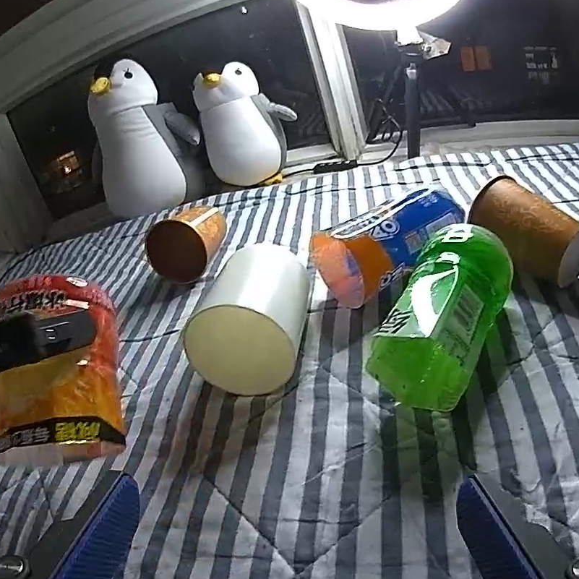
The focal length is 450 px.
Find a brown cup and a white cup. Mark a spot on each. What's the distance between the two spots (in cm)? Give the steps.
Brown cup: at (549, 245), depth ≈ 28.2 cm
White cup: at (243, 330), depth ≈ 27.7 cm
Difference across the image ≈ 22.7 cm
Depth difference = 28.2 - 27.7 = 0.5 cm
Total distance = sqrt(difference across the image^2 + depth difference^2) = sqrt(22.7^2 + 0.5^2) = 22.7 cm
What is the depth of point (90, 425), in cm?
20.8
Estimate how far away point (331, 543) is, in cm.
21.1
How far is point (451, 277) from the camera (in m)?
0.25
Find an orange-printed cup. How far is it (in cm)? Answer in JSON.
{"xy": [55, 412], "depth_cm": 20.0}
